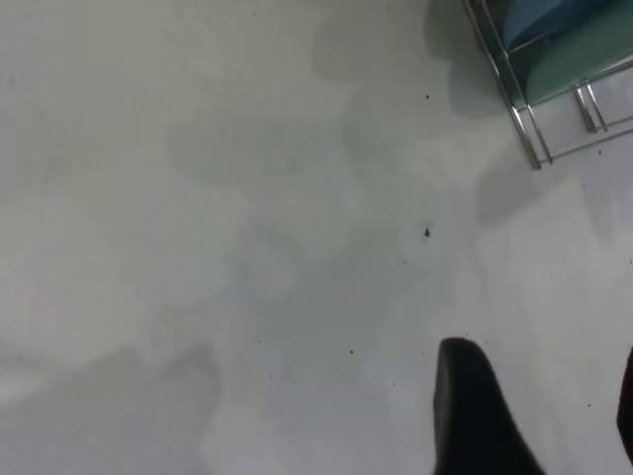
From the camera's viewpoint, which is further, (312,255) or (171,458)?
(312,255)

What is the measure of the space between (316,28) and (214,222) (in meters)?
0.120

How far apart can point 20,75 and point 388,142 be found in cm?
17.6

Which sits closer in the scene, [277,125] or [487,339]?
[277,125]

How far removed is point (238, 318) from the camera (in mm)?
251

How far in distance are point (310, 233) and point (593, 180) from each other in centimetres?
25.8

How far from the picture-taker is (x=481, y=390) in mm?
105

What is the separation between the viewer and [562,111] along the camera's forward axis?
0.430 metres

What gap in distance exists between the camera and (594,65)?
11.79 inches

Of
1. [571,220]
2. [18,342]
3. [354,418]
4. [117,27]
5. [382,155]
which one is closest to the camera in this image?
[18,342]

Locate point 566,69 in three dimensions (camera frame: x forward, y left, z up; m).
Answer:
(0.316, -0.125, 0.090)

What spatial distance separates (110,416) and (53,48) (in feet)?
0.443

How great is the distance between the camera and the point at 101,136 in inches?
9.05

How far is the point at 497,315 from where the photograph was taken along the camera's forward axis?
1.151 ft

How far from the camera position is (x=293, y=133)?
284 millimetres

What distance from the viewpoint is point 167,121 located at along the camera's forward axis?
0.811ft

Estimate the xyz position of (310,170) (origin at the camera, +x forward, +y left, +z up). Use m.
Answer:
(0.287, 0.006, 0.035)

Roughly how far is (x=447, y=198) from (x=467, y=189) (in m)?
0.019

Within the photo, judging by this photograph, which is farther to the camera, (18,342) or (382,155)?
(382,155)

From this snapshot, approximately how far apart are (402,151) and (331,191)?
0.056 metres

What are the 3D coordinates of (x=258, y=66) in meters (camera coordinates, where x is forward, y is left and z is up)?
(0.279, 0.030, 0.082)

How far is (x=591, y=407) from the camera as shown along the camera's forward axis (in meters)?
0.392

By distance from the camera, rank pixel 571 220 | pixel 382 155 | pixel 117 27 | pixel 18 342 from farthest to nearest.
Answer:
pixel 571 220 > pixel 382 155 > pixel 117 27 > pixel 18 342
